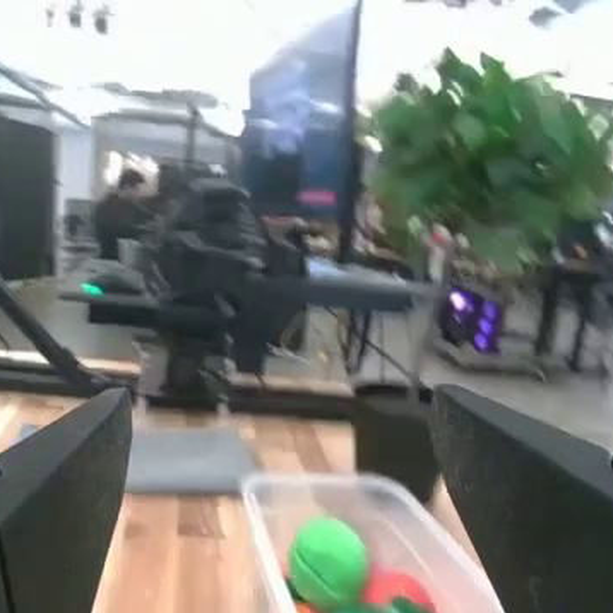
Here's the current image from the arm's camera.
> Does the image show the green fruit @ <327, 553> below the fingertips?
yes
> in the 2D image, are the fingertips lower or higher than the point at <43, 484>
higher
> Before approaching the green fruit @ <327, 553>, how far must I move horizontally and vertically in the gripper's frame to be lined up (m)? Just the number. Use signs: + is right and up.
0.048, -0.198
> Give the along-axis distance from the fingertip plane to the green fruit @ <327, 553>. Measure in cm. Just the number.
16.6
